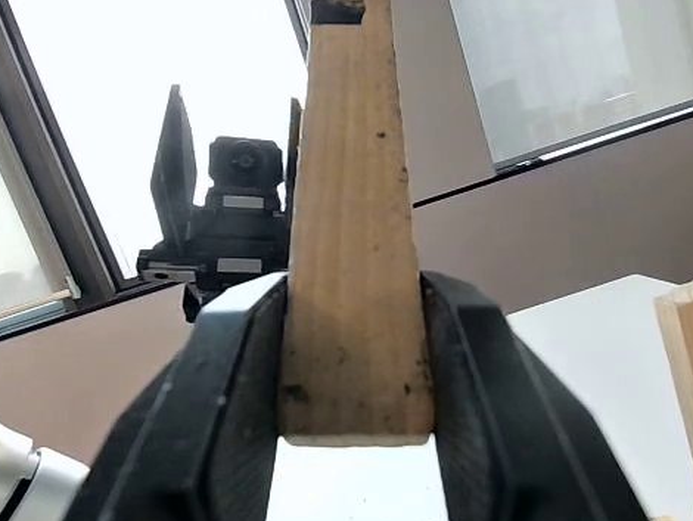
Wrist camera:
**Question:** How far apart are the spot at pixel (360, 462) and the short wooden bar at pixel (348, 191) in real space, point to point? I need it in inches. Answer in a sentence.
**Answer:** The distance of the spot at pixel (360, 462) from the short wooden bar at pixel (348, 191) is about 21.7 inches.

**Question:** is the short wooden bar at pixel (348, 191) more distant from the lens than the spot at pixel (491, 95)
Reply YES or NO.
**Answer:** NO

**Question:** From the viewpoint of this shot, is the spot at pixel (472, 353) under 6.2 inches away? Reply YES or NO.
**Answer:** YES

